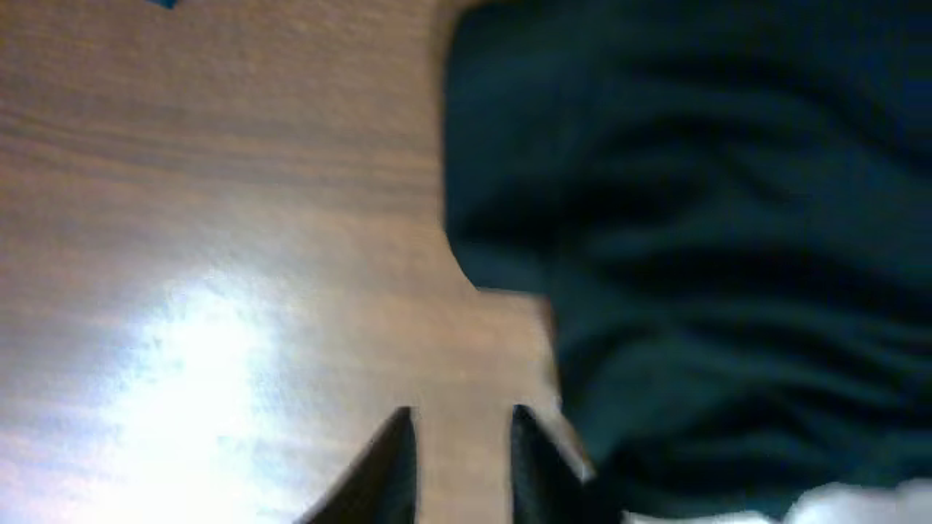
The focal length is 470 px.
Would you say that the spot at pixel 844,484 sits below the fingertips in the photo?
Yes
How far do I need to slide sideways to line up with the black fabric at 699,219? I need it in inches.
Right by 4.7 in
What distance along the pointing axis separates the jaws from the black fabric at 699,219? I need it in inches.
6.2 in
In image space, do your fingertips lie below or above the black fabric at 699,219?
Below
